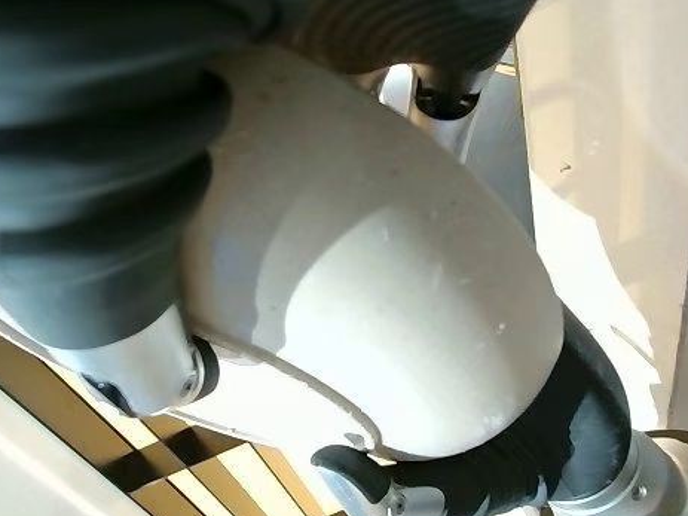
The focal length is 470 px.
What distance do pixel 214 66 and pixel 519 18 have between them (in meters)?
0.054

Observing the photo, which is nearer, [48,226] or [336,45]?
[48,226]

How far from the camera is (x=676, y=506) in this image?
0.276 meters

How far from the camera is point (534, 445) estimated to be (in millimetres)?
219

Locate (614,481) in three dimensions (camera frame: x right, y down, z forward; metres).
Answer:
(0.134, 0.112, 0.244)

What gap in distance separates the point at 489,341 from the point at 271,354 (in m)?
0.059

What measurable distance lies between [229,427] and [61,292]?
0.382 ft

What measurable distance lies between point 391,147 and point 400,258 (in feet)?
0.087

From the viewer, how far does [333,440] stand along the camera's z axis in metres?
0.168

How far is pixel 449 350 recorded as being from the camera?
12.7 cm

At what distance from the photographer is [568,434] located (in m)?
0.222

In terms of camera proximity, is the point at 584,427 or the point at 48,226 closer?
the point at 48,226

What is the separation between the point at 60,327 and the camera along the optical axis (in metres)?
0.074

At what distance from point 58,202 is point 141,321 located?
0.096 ft

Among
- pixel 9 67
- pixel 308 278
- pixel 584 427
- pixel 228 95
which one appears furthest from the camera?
pixel 584 427

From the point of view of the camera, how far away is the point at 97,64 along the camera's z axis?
50 millimetres

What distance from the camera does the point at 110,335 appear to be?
7.8 centimetres

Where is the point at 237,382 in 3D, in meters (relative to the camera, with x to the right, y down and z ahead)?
(-0.033, 0.039, 0.139)

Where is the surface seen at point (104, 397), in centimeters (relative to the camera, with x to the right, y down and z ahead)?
(-5.6, 3.2, 10.0)

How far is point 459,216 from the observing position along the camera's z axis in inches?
4.69

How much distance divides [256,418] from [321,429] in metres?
0.024

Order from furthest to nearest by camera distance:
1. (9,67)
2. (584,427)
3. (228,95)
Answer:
(584,427) → (228,95) → (9,67)

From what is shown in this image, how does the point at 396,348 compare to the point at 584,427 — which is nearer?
the point at 396,348
